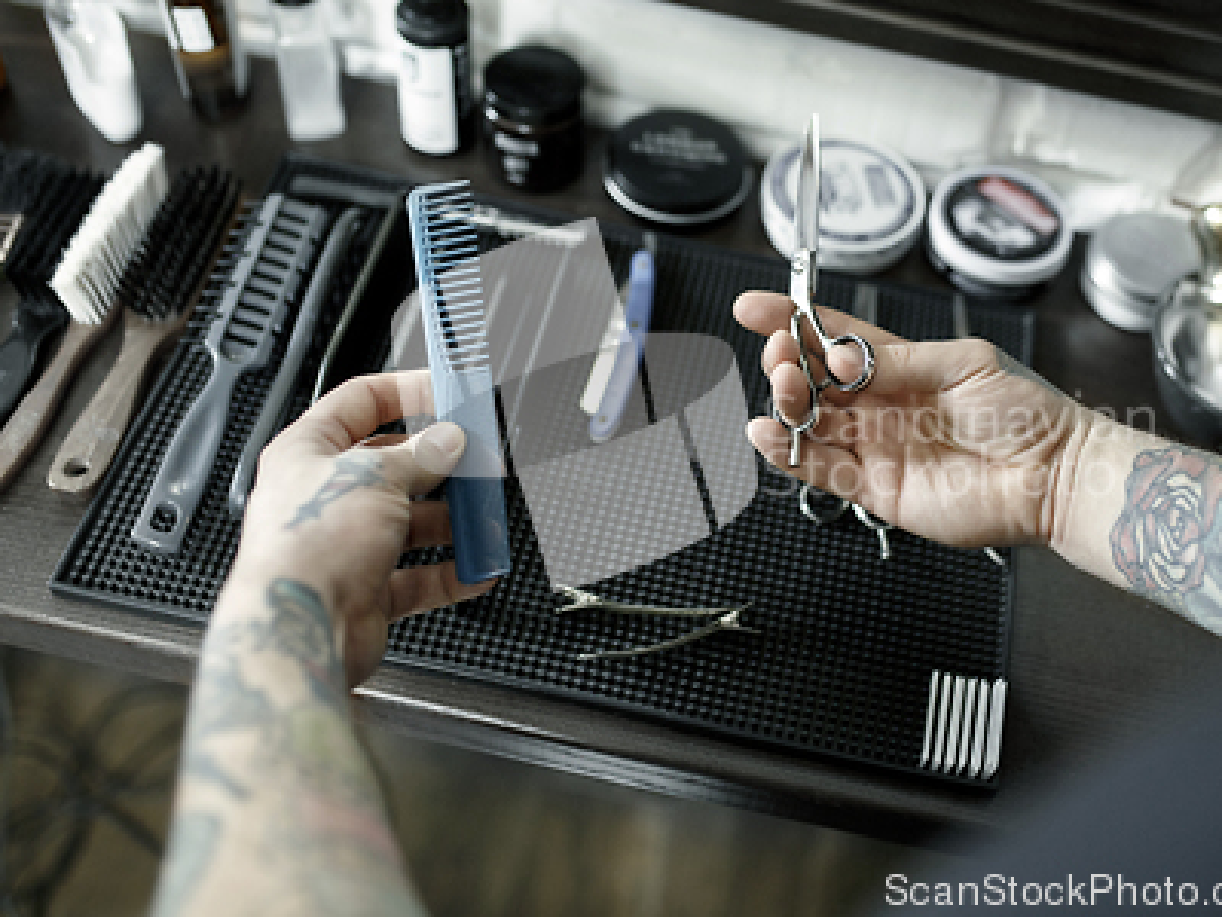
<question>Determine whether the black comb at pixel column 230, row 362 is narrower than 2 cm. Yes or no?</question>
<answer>No.</answer>
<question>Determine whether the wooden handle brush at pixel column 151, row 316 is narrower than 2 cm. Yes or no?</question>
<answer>No.</answer>
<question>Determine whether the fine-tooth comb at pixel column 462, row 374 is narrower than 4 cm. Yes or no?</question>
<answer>Yes.</answer>
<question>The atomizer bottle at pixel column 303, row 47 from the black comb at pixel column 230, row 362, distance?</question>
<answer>Estimated: 20.7 cm.</answer>
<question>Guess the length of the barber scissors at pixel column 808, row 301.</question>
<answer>Estimated 15.7 cm.</answer>
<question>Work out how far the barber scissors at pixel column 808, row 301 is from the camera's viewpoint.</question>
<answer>Roughly 61.2 cm.</answer>
